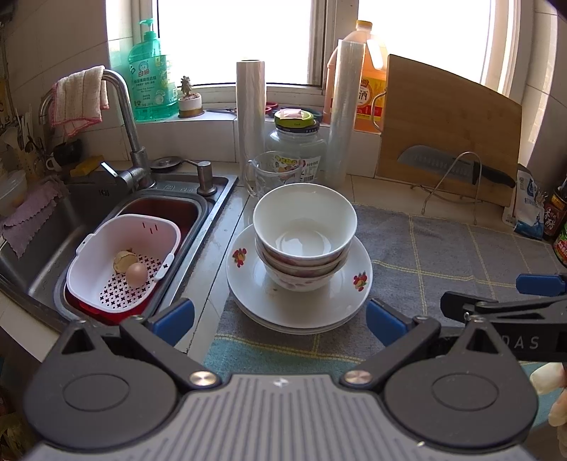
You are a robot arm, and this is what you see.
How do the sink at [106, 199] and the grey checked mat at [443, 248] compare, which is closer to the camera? grey checked mat
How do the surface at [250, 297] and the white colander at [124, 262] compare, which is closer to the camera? surface at [250, 297]
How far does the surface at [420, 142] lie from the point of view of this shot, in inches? 17.4
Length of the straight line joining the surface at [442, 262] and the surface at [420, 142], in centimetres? 23.4
